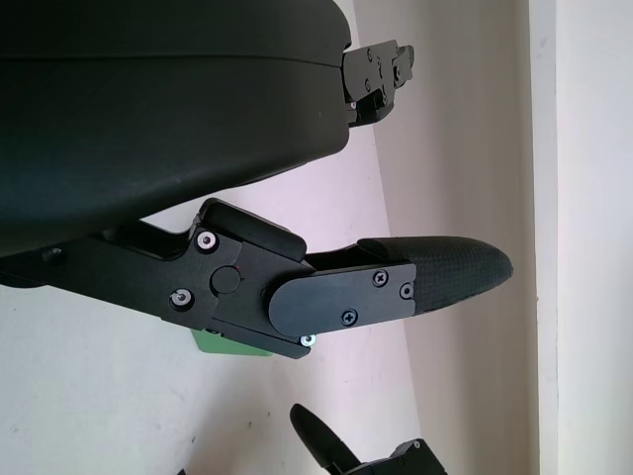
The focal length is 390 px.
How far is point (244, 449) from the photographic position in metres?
0.24

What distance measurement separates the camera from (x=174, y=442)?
0.19 meters

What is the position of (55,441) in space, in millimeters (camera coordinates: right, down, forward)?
(-98, 78, 145)

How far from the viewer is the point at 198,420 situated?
8.26 inches

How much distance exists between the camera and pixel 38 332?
0.466 ft

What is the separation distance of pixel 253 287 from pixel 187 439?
0.16m

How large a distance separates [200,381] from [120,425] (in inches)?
1.99

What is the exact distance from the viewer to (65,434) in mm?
148

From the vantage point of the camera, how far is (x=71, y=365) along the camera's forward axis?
0.15 m

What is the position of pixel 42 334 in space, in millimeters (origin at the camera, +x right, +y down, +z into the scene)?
(-102, 38, 143)

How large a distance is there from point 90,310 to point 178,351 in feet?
0.18

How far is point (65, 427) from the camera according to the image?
0.15 m

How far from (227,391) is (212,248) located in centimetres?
18.6

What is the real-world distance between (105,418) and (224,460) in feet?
0.30

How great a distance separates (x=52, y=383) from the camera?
0.14 metres

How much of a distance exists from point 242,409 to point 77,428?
11.1 cm

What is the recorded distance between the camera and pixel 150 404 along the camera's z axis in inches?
7.21

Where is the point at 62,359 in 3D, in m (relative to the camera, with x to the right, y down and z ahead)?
(-0.098, 0.049, 0.149)
